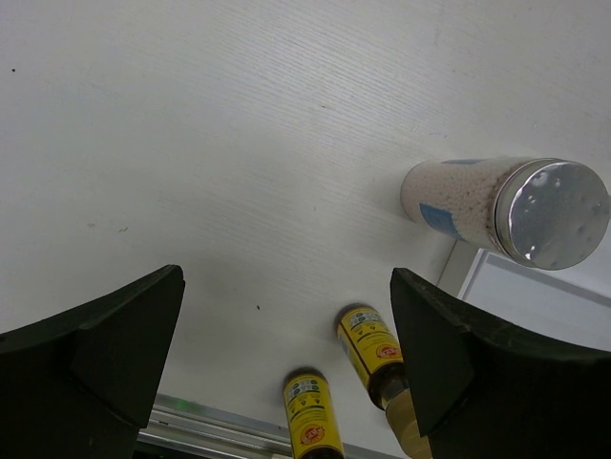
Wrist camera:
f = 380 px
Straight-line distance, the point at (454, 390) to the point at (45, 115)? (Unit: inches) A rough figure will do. 13 in
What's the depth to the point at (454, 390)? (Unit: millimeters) 87 mm
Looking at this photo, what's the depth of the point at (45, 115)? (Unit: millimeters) 294 mm
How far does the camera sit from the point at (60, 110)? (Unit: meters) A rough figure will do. 0.29 m
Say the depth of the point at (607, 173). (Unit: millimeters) 347 mm
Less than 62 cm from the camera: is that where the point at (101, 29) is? Yes
